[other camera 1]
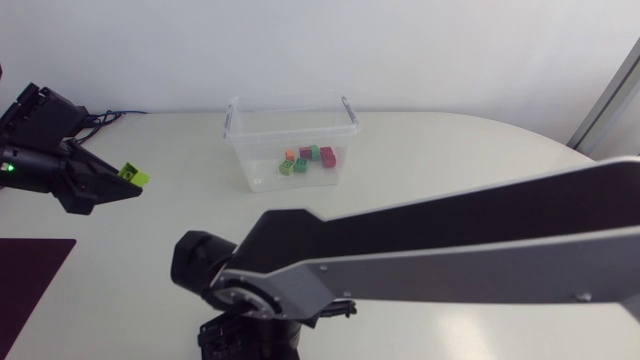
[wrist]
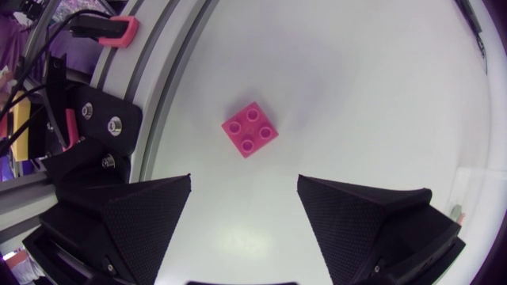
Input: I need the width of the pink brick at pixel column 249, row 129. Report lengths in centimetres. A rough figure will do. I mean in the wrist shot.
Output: 3 cm
